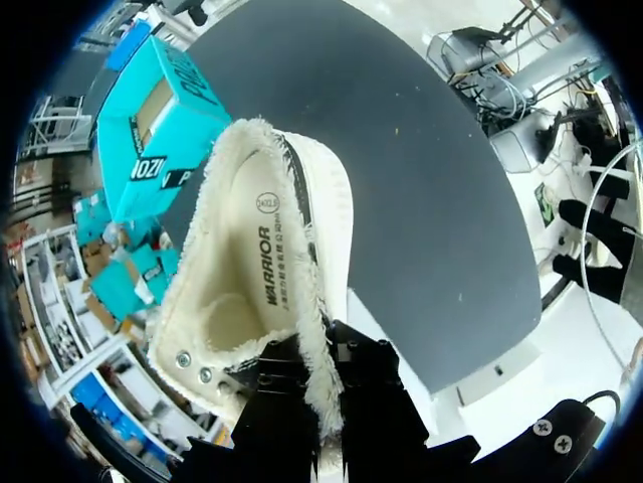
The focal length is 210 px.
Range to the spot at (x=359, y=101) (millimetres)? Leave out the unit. 292
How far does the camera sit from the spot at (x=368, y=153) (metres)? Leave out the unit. 0.313
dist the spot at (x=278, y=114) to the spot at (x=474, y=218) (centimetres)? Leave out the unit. 39.1
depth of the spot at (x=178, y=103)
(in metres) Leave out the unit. 0.185
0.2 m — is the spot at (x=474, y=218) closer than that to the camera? no
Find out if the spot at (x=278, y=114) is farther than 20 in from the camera no
